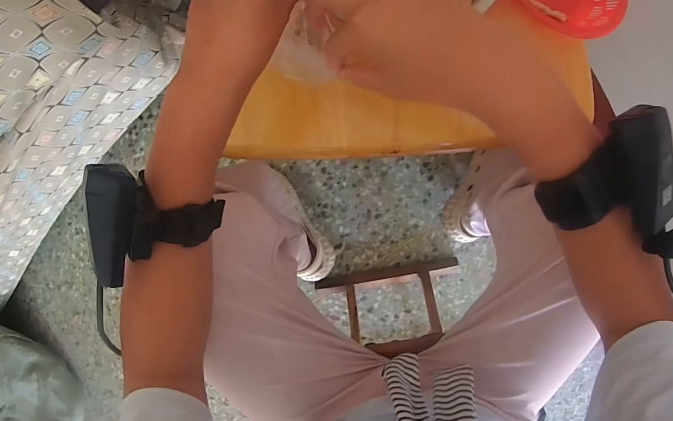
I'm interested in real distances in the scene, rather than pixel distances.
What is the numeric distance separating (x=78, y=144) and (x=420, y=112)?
670 millimetres

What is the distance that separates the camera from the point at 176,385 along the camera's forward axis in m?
0.231

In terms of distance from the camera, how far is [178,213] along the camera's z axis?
0.688ft

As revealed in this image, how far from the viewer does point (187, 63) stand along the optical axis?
0.208m

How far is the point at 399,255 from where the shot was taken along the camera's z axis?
81.7 centimetres

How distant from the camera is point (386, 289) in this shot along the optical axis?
0.838m

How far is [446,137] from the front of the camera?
350 mm

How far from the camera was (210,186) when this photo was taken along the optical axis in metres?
0.235

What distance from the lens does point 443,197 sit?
796mm

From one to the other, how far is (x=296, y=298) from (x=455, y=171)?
1.748 ft

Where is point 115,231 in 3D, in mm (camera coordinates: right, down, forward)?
(-126, 13, 185)

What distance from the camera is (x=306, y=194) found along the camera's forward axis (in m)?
0.822

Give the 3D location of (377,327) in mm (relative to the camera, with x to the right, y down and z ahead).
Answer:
(95, 278, 848)

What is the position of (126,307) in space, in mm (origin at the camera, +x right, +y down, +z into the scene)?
(-151, 70, 230)
